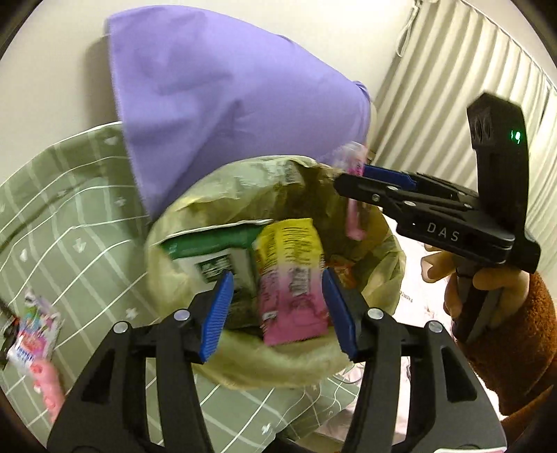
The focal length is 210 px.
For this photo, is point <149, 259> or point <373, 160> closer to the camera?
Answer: Point <149, 259>
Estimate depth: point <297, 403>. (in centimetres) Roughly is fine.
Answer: 18 cm
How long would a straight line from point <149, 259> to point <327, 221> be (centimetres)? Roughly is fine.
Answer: 20 cm
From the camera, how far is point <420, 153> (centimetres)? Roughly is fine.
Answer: 141 cm
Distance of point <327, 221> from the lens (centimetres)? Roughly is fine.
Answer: 26 cm
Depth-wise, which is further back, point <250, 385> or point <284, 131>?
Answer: Point <284, 131>
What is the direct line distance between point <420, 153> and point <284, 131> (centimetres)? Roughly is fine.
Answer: 164 cm
